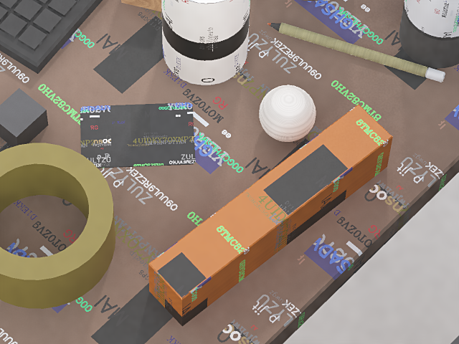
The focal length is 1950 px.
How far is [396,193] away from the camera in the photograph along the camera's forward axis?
145.8cm

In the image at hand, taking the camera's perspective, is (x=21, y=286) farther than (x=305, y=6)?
No

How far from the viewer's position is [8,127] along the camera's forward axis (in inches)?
57.18

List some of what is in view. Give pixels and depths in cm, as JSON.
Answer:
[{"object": "block", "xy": [21, 119], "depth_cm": 145.6}, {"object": "card", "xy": [138, 135], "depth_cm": 147.7}]

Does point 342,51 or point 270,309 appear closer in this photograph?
point 270,309

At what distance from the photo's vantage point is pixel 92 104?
1.490m

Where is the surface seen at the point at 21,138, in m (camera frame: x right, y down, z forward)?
(-0.156, -0.025, 1.457)

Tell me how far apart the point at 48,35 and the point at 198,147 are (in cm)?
14.8

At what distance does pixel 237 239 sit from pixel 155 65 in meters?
0.190

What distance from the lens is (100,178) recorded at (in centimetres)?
140.5

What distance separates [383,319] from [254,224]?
0.931m

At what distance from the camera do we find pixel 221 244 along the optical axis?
1.382 metres

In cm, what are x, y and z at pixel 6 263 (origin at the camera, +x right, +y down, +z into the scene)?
(-15.7, 6.4, 137.1)

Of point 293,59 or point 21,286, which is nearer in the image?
point 21,286

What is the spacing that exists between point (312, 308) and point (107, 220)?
0.166m

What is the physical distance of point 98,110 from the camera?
1.487 metres

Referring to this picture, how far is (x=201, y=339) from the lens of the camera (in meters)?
1.398

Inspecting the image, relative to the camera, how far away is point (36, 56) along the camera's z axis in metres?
1.494
